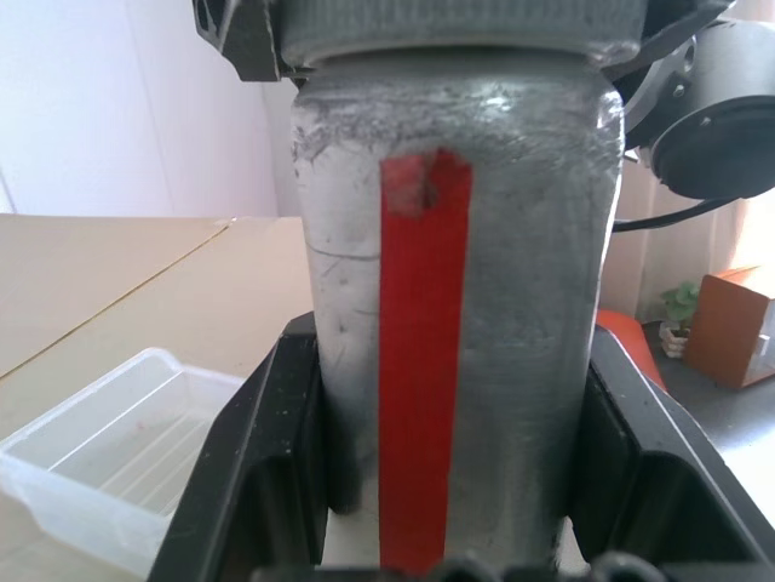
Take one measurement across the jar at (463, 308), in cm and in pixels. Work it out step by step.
Real span ≈ 3.7 cm
Endpoints: (315, 315), (596, 303)
Apparent span = √((596 - 315)² + (315 - 303)²) = 281 px
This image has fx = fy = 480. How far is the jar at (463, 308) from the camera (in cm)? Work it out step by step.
Depth = focal length × real span / apparent span = 480 × 3.7 / 281 = 6.3 cm
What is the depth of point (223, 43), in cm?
6.4
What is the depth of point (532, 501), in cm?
6.9
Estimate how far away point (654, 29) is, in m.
0.061
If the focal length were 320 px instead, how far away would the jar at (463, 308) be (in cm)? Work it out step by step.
Depth = focal length × real span / apparent span = 320 × 3.7 / 281 = 4.2 cm
